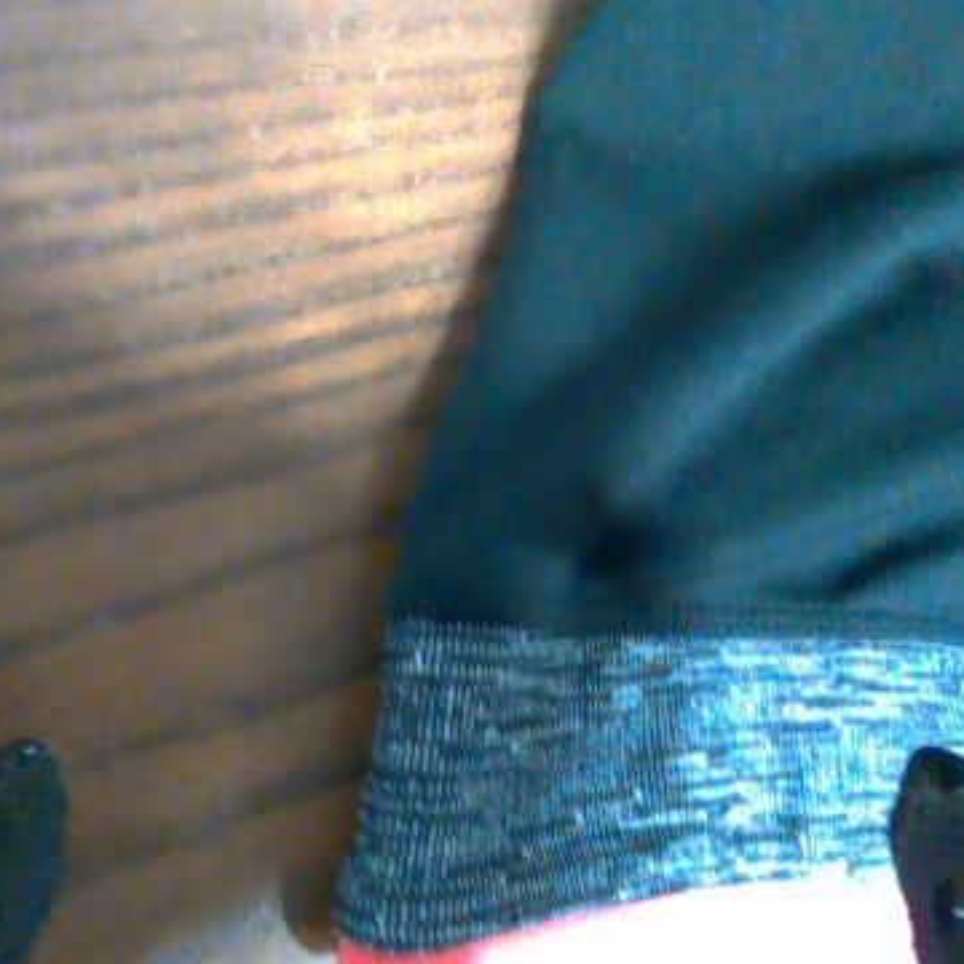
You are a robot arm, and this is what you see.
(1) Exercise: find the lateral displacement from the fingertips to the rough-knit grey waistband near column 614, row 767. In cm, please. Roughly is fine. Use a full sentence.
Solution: For the fingers to line up with the rough-knit grey waistband near column 614, row 767, the hand should shift 2 centimetres to the right.
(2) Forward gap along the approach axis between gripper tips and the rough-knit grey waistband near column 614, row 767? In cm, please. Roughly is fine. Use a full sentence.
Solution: The forward distance from the fingertips along the tool axis to the rough-knit grey waistband near column 614, row 767 is 2 centimetres.
